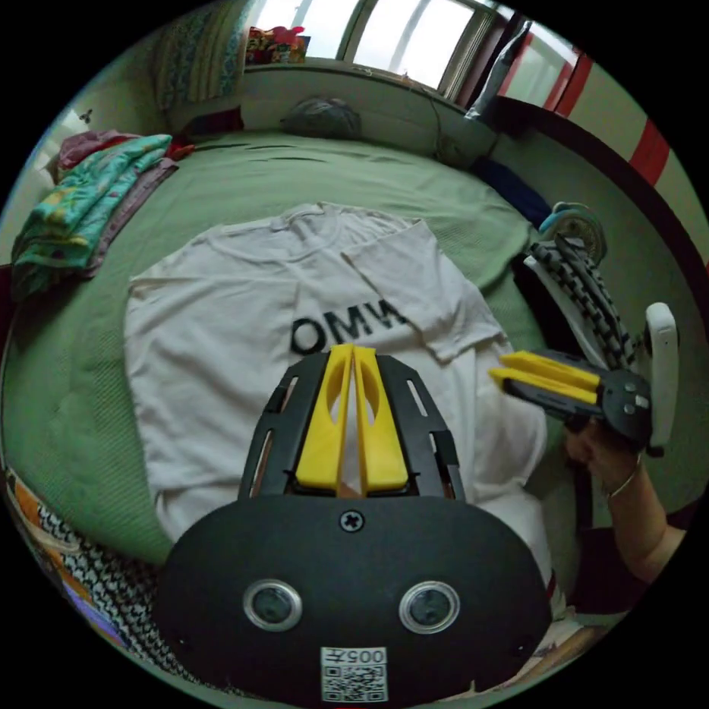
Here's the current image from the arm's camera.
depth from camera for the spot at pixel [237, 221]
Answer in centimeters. 33 cm
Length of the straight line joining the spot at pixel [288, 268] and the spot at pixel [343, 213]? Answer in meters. 0.21 m
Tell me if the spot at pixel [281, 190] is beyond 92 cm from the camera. no
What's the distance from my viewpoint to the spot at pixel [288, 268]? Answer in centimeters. 29 cm
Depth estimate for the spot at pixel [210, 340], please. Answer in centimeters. 22 cm
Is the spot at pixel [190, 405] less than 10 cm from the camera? no
